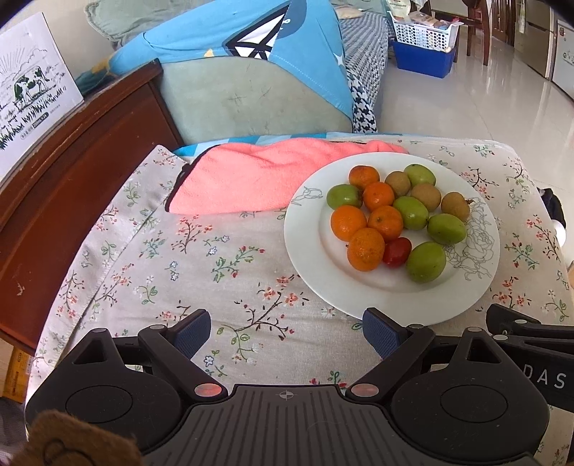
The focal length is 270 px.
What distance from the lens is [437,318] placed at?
0.168 metres

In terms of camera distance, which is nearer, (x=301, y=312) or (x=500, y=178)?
(x=301, y=312)

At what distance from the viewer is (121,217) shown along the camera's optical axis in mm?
318

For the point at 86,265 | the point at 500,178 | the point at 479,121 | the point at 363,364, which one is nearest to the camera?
the point at 363,364

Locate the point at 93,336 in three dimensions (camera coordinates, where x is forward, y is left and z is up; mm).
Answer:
(77, 73, -33)

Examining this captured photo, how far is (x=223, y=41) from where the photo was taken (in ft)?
0.951

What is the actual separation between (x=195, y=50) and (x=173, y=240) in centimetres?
29.3

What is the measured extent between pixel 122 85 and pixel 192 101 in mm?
136

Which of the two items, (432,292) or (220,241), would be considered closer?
(432,292)

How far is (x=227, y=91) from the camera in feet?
1.204

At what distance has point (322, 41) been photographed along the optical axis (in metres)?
0.270

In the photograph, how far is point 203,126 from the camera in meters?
0.435

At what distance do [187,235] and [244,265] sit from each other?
9.1cm

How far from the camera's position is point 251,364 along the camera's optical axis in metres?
0.191

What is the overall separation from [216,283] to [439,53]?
1.718 metres

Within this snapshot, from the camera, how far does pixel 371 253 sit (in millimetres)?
192

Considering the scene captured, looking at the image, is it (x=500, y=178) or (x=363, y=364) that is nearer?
(x=363, y=364)

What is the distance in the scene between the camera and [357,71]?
0.486m

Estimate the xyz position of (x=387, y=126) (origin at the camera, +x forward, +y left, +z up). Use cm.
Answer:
(93.8, -39.5, 48.3)

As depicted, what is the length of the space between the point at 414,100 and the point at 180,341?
1.376m

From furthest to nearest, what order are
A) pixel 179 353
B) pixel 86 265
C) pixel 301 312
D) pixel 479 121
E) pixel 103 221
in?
1. pixel 479 121
2. pixel 103 221
3. pixel 86 265
4. pixel 301 312
5. pixel 179 353

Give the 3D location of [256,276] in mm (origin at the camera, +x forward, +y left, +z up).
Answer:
(237, 28, -25)

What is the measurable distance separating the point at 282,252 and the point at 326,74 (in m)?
0.253
